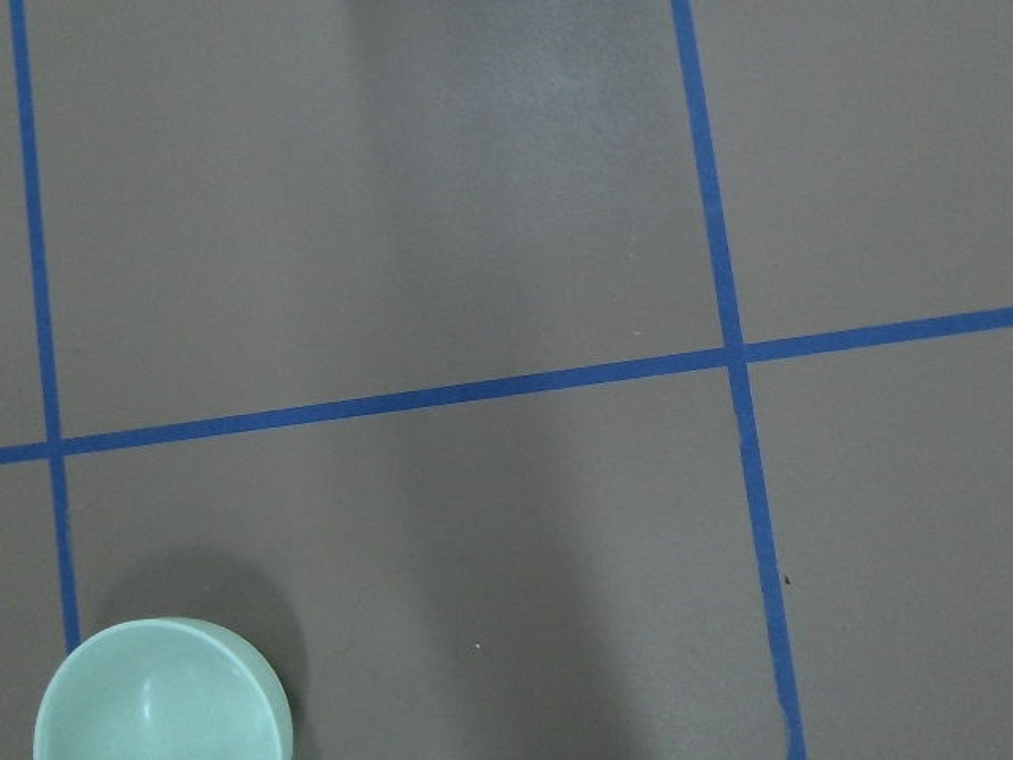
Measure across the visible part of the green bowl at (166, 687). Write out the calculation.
Real span: about 12.1 cm
Opposite edges: (48, 688), (280, 688)
Apparent span = 280 - 48 = 232 px
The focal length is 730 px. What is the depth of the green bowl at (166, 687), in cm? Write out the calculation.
Depth = focal length * real span / apparent span = 730 * 12.1 / 232 = 38.1 cm
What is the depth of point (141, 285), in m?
0.44
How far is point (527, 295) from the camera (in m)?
0.40
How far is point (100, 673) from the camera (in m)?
0.39
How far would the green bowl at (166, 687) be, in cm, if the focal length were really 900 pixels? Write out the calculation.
Depth = focal length * real span / apparent span = 900 * 12.1 / 232 = 46.9 cm
